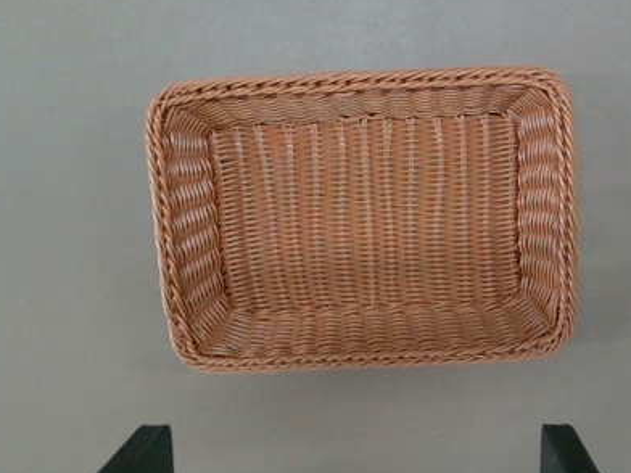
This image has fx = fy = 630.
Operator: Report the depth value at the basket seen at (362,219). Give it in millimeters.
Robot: Depth: 567 mm.
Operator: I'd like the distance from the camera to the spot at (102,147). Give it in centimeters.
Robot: Depth: 58.4 cm.
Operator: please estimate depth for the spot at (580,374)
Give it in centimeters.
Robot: Roughly 57.5 cm from the viewpoint.
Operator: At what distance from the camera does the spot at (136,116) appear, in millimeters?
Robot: I'd say 575 mm.
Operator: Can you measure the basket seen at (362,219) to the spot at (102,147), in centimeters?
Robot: Straight line: 24.3 cm.
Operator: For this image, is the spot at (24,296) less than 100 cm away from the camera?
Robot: Yep
